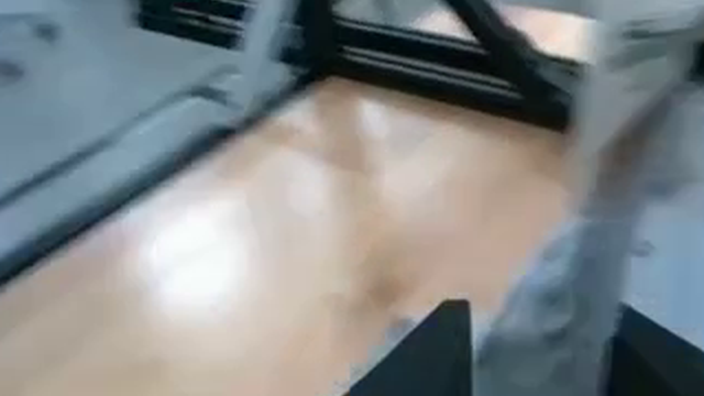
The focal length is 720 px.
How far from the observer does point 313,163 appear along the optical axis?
1.731 ft

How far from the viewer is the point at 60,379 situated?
394 millimetres

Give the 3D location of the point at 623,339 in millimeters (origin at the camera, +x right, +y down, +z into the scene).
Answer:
(35, 18, 87)

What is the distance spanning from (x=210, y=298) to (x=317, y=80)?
278mm

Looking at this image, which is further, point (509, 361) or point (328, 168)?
point (328, 168)

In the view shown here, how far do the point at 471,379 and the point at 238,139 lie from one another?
50.1cm

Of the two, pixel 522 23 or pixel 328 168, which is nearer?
pixel 328 168

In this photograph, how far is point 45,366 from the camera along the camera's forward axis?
0.405m

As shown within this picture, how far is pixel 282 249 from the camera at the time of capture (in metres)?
0.450

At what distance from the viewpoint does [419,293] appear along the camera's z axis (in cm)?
39.2

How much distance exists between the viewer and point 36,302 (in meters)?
0.454

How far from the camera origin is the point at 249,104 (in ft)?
1.972

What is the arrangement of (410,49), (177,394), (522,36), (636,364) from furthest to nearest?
(410,49) > (522,36) > (177,394) > (636,364)

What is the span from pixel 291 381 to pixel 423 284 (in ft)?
0.296

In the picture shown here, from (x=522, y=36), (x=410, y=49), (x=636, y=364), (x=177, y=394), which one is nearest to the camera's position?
(x=636, y=364)

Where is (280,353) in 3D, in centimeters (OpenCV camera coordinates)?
(-3.5, 8.0, 37.5)

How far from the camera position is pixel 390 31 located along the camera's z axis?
638 mm

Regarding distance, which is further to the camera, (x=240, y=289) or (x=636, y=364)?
(x=240, y=289)

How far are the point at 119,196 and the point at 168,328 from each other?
160 millimetres

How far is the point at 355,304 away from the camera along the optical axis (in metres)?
0.394

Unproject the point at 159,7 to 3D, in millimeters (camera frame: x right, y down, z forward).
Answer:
(-197, -198, 793)

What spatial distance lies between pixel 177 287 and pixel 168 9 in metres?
0.441

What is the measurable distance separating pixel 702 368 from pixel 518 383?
0.028 m
